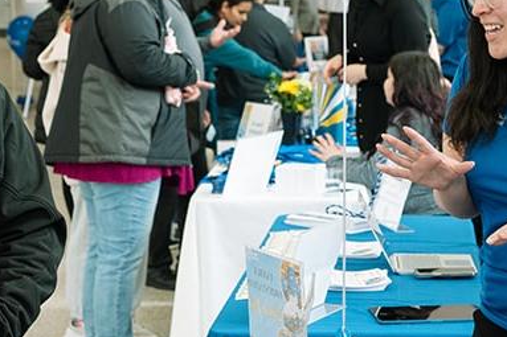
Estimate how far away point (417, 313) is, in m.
2.62
